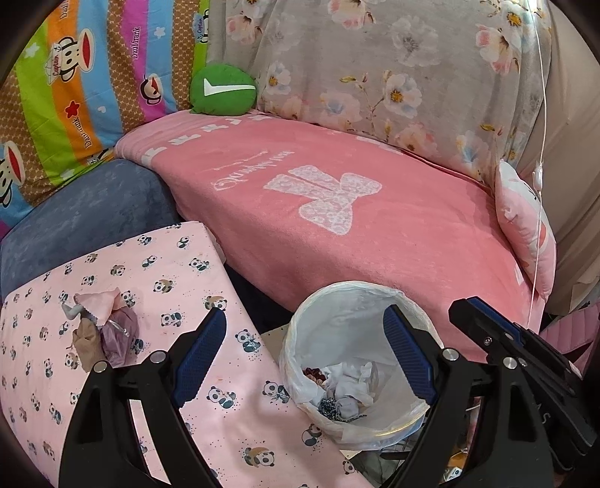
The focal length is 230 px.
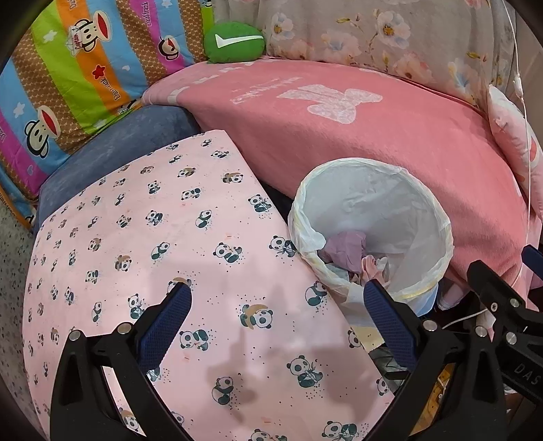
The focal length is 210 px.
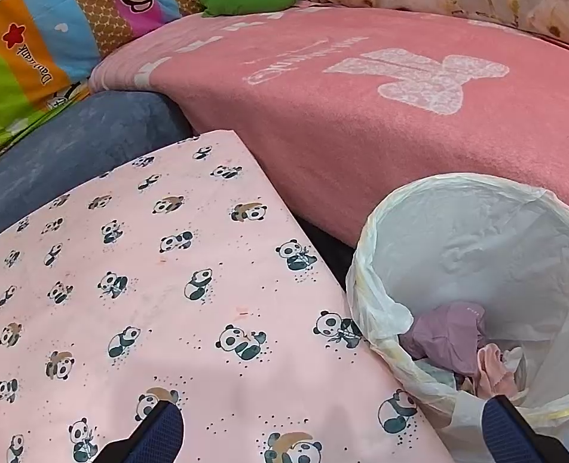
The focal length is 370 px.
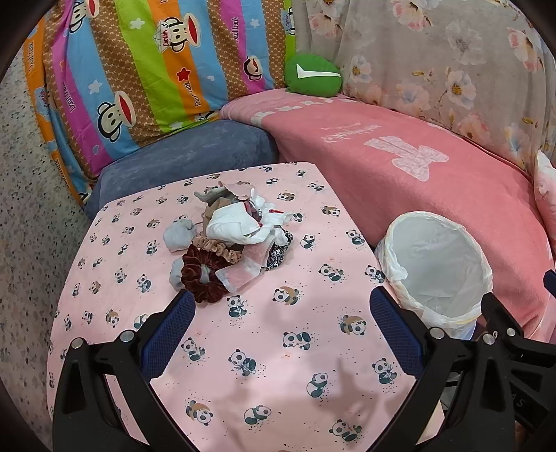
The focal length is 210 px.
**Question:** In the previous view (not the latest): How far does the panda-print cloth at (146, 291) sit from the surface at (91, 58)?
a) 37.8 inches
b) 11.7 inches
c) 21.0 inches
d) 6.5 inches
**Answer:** a

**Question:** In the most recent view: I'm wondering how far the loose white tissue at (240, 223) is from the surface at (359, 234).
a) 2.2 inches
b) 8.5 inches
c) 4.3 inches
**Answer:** b

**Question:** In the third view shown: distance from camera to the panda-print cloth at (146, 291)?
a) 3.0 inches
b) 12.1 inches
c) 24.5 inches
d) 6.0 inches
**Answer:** b

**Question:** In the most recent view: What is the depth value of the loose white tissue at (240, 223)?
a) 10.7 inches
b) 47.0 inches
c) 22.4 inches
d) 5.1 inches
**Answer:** a

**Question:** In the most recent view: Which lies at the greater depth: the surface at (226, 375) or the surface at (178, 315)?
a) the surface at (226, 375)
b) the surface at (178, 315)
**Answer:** a

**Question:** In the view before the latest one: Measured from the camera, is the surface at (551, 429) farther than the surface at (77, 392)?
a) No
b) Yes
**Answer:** a

